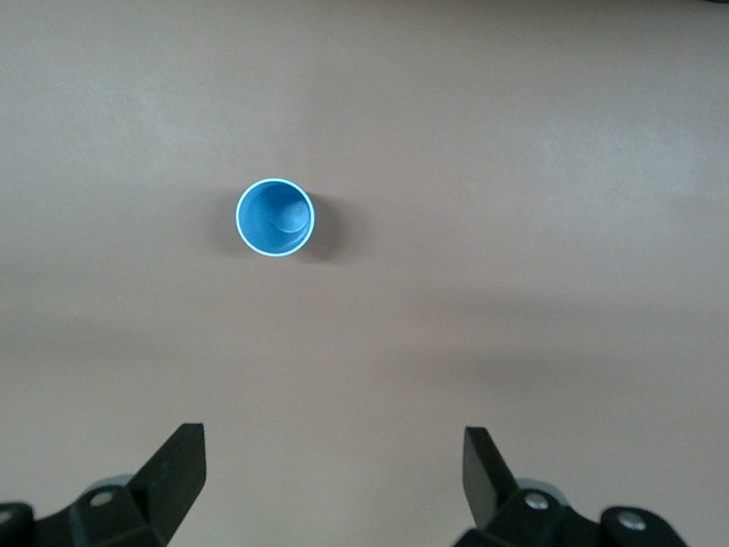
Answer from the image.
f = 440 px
the light-blue cup side relative to gripper (left/right) ... left
gripper-frame vertical shift to the light-blue cup (cm) ... 9.1 up
depth of the light-blue cup (cm) ... 54.4
